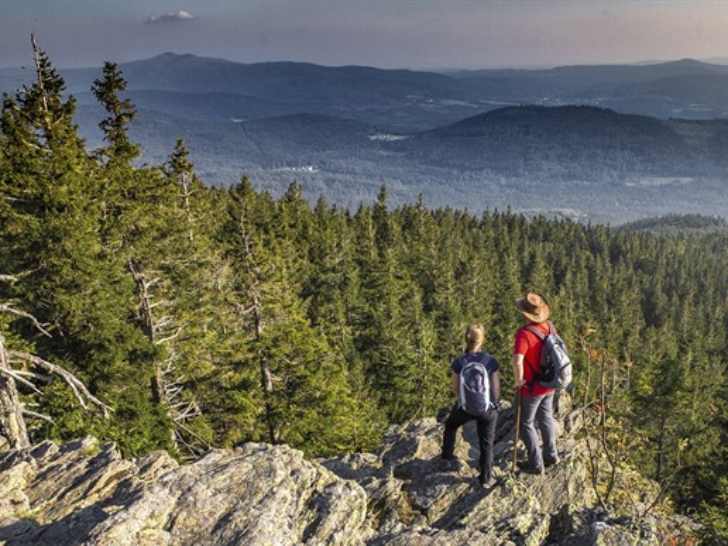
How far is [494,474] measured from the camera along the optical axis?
10.5 meters

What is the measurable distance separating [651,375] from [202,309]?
30.8 meters

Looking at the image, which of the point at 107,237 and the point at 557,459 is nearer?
the point at 557,459

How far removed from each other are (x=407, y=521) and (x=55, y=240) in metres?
14.0

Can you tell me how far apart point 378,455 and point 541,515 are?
5.27m

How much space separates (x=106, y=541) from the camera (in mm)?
7273

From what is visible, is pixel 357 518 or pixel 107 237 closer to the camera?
pixel 357 518

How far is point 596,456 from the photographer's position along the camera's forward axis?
10.0 m

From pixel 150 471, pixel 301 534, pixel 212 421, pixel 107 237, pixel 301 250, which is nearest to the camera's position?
pixel 301 534

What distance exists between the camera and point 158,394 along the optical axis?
20.4 meters

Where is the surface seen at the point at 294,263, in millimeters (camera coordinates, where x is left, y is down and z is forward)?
(6543, -915, 49439)

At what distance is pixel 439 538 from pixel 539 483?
3470 mm

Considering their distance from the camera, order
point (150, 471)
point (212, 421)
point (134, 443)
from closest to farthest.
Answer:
point (150, 471)
point (134, 443)
point (212, 421)

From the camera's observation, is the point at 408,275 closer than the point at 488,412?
No

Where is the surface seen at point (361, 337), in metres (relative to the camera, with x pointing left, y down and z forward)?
(0.17, 5.93, 47.68)

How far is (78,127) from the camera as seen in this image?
20165 millimetres

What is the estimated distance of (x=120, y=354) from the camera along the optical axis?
17.3 m

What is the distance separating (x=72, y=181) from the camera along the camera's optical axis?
17.4m

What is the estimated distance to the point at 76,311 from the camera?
16653 millimetres

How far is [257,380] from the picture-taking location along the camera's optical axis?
72.3ft

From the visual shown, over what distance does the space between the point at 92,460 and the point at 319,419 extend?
12.3m

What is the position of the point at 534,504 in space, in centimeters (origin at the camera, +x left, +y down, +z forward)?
(-312, 424, 949)

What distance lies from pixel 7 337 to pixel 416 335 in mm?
32749
